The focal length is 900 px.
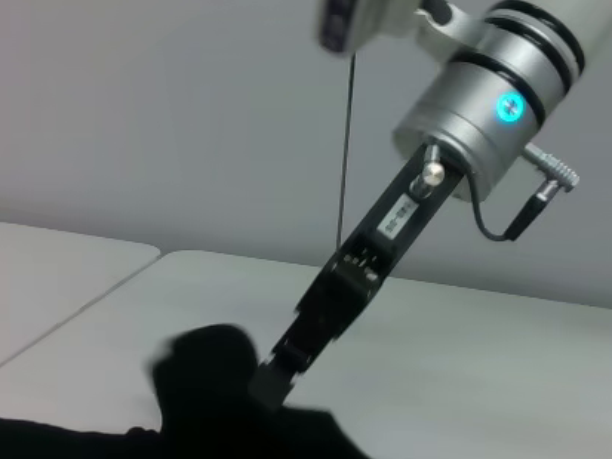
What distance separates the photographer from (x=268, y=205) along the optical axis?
86.9cm

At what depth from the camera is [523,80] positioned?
45.3 centimetres

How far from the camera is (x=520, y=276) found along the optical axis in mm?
829

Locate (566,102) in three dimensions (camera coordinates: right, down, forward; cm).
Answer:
(22.1, -10.7, 78.0)

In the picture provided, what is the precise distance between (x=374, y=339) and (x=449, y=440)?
6.16 inches

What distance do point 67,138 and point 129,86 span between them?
0.282 feet

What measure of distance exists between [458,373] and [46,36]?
0.51 metres

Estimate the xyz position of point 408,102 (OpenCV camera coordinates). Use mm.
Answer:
(91, -114, 816)

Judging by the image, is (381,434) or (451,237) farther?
(451,237)

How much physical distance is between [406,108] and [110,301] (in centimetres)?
31.3

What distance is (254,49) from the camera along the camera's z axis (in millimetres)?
832

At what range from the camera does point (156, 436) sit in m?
0.51

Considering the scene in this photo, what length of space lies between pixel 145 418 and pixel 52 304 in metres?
0.20

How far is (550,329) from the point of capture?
0.74m

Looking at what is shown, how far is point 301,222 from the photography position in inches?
34.14

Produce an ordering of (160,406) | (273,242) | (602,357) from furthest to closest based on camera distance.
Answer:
(273,242)
(602,357)
(160,406)

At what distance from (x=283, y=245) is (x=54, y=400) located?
356 mm

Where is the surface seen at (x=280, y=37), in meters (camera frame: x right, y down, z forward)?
(-0.023, -0.174, 0.825)

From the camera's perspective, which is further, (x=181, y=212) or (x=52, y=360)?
(x=181, y=212)

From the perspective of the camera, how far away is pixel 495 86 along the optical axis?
0.45 m

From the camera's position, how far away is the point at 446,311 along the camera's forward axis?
0.76 metres

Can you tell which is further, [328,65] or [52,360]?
[328,65]

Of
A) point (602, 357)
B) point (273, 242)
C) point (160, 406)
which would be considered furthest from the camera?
point (273, 242)
